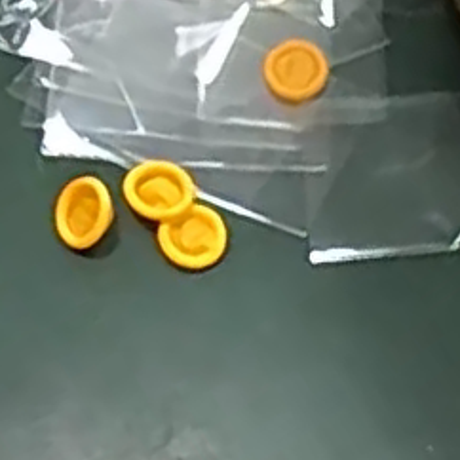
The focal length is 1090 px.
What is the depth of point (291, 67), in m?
0.348
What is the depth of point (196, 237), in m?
0.324
